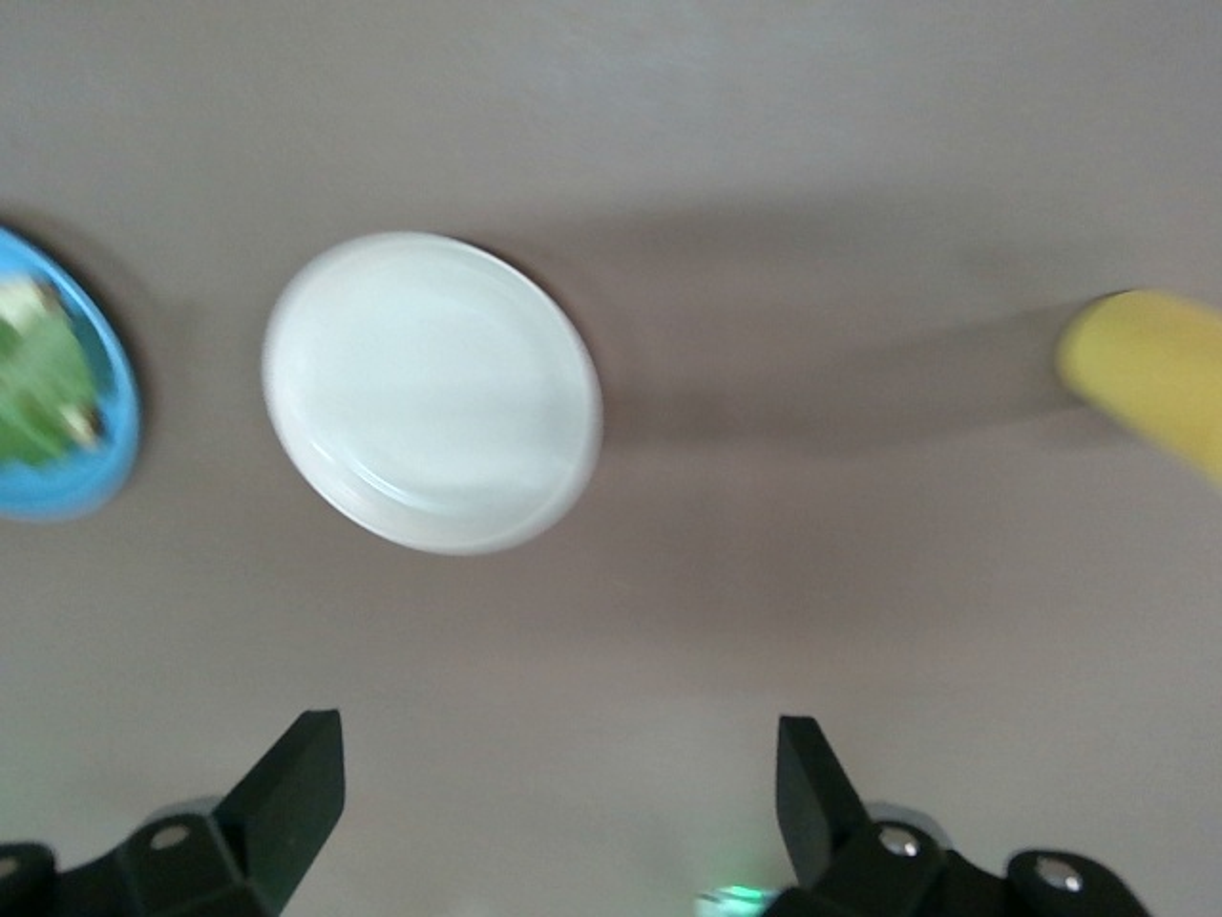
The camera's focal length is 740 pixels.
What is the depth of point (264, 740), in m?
0.607
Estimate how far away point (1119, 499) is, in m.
0.457
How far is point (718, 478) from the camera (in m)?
0.472
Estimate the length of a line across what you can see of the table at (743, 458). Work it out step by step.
True size ≈ 66.0 cm
Opposite edges: (144, 458), (1165, 458)
Size in the image = 1165 - 144 = 1021 px
